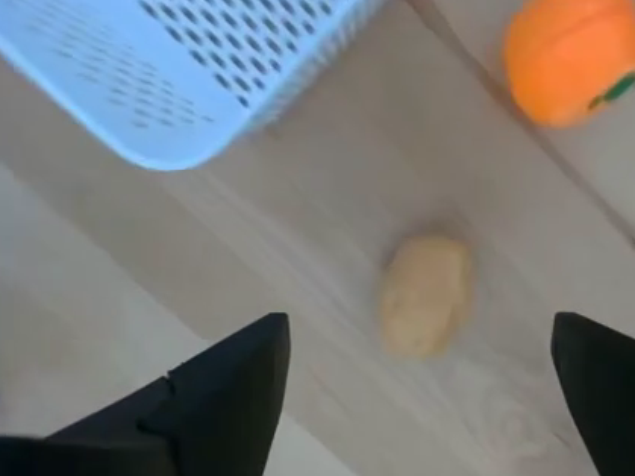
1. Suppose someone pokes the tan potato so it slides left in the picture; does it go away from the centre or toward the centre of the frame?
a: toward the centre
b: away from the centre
a
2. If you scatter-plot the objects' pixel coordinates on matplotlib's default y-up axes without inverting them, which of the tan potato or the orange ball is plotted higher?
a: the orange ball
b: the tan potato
b
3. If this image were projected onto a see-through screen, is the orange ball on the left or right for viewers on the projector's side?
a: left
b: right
b
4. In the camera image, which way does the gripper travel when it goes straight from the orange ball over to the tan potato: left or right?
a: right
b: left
b
